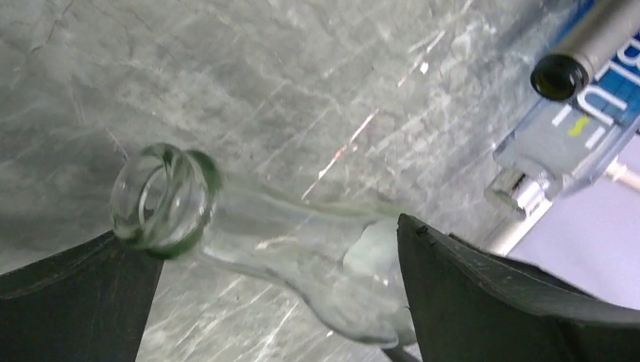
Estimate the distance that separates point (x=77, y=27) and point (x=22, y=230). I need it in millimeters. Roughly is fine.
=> 71
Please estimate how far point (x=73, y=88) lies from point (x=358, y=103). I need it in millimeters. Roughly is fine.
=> 135
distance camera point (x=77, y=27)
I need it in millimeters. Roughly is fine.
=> 110
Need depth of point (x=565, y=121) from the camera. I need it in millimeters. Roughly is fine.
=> 284
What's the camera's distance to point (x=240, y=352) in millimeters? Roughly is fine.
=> 279
